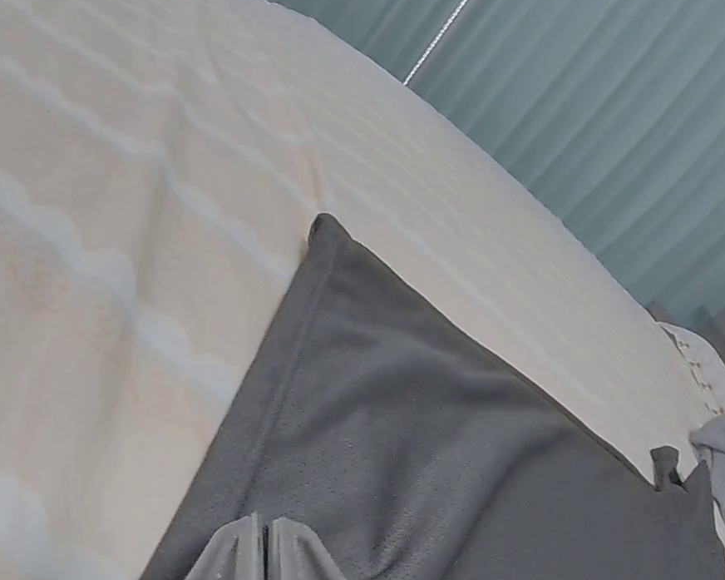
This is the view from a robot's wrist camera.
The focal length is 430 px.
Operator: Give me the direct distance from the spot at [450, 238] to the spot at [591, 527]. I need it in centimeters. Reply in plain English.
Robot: About 25.8 centimetres apart.
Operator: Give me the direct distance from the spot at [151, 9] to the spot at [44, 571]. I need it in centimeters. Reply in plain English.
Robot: About 48.6 centimetres apart.
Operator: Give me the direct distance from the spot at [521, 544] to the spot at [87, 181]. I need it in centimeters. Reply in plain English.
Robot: About 24.0 centimetres apart.
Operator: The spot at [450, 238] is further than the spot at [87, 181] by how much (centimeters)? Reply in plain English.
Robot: The gap is 24.4 centimetres.
